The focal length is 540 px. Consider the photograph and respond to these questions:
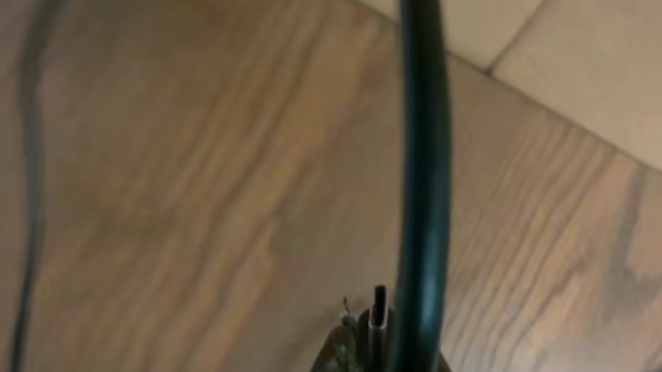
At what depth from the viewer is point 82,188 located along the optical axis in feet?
1.177

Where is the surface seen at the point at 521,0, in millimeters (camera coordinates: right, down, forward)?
(103, -100, 283)

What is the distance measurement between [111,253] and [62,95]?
111 mm

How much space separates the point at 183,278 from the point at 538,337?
23.1 centimetres

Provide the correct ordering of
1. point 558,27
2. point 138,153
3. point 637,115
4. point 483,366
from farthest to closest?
1. point 138,153
2. point 483,366
3. point 637,115
4. point 558,27

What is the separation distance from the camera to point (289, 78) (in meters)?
0.369

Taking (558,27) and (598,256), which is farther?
(598,256)

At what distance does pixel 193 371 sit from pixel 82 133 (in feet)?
0.556

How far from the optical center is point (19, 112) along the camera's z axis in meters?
0.367

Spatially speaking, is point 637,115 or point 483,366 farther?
point 483,366

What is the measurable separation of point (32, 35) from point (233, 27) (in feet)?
0.439

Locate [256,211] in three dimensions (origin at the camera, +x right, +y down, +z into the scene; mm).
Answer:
(-48, 17, 355)

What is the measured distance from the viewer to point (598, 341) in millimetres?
339

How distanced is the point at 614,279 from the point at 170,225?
29.5 centimetres

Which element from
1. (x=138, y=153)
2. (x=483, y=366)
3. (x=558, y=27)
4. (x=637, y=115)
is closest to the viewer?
(x=558, y=27)

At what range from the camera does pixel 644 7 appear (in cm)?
23.6

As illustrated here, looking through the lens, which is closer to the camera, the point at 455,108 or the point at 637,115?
the point at 637,115

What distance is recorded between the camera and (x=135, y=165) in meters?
0.361

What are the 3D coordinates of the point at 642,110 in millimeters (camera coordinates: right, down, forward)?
(187, -45, 307)

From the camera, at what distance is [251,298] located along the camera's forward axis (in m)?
0.346

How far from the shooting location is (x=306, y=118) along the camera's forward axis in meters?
0.365

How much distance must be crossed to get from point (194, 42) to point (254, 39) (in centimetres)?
4.0

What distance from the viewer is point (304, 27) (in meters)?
0.375
